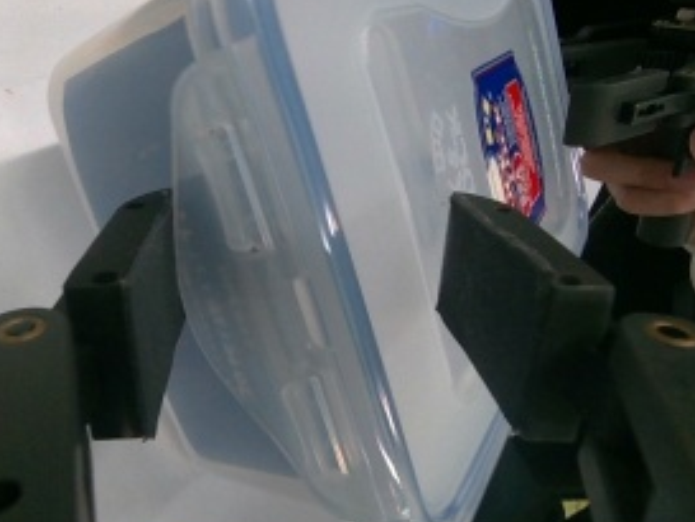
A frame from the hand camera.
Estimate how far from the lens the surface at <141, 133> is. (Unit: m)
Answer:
Approx. 0.110 meters.
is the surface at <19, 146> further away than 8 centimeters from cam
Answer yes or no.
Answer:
Yes.
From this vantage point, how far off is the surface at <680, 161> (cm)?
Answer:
Approx. 27.3 centimeters.
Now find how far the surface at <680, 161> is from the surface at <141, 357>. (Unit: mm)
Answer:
Approx. 274 millimeters.
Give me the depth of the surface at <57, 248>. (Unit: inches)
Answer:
Approx. 5.1 inches.
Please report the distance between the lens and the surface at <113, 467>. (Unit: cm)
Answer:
Approx. 12.4 centimeters.
